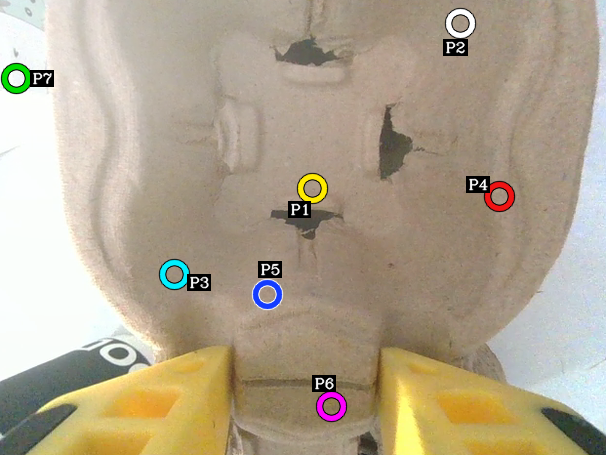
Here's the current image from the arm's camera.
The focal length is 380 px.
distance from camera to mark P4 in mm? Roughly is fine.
80

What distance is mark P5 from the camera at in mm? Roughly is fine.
86

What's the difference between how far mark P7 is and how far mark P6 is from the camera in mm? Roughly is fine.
86

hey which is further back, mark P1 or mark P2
mark P1

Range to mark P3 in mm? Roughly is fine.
88

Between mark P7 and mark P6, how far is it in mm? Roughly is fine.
194

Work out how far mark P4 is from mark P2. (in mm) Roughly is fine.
38

